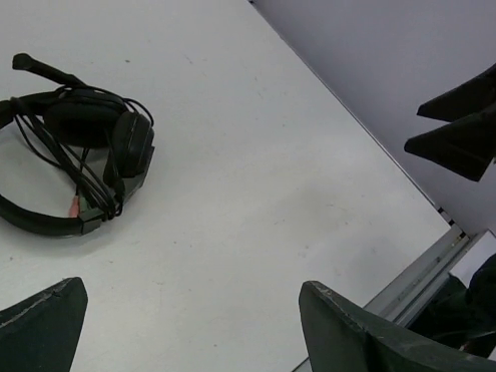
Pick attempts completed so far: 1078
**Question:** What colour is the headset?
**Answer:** The headset is black.

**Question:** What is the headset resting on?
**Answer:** The headset is resting on a tabletop.

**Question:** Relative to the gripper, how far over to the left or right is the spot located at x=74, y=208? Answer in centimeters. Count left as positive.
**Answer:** +13.6

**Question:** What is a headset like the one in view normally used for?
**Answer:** Listening to audio

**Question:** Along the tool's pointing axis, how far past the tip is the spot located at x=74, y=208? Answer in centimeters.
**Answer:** 21.5

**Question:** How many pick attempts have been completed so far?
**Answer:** 1078 pick attempts

